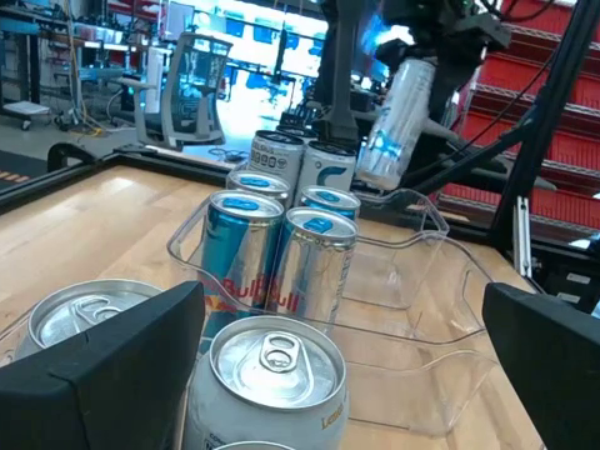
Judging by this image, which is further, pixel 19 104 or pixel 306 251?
pixel 19 104

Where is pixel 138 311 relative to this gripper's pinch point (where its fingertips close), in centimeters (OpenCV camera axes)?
(-4.7, -0.2, -2.5)

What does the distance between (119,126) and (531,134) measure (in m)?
3.70

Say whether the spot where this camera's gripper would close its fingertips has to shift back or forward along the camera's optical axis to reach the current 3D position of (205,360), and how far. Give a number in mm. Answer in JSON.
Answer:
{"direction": "forward", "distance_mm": 53}

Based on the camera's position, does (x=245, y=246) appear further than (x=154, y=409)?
Yes

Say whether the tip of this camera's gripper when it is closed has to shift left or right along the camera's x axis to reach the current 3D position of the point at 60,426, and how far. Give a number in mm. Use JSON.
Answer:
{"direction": "left", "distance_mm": 46}

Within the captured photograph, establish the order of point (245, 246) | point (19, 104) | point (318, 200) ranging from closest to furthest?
point (245, 246) < point (318, 200) < point (19, 104)

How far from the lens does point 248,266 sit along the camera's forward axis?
0.28m

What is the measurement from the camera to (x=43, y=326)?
6.60 inches

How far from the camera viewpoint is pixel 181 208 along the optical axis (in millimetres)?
604

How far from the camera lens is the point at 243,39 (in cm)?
344.5

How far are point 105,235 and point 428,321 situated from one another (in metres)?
0.38

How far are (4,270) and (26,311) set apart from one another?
0.08 m

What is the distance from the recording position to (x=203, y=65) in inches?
88.27

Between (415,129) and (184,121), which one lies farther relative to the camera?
(184,121)

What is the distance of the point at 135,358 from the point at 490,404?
34.9 centimetres

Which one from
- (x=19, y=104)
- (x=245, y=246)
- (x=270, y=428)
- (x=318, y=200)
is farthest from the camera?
(x=19, y=104)

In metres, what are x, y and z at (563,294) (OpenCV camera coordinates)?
(0.461, 0.121, 0.685)

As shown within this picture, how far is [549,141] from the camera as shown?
65.8 centimetres

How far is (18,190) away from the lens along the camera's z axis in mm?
521

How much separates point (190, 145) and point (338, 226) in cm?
214.0

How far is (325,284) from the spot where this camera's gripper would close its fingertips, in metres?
0.18

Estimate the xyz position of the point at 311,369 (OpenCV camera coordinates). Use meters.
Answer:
(0.005, 0.060, 0.166)

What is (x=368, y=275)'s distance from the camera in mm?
515

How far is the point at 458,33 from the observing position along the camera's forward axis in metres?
0.45

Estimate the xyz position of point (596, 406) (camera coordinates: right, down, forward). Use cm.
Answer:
(5.5, 3.3, 7.1)

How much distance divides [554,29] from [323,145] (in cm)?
205.6
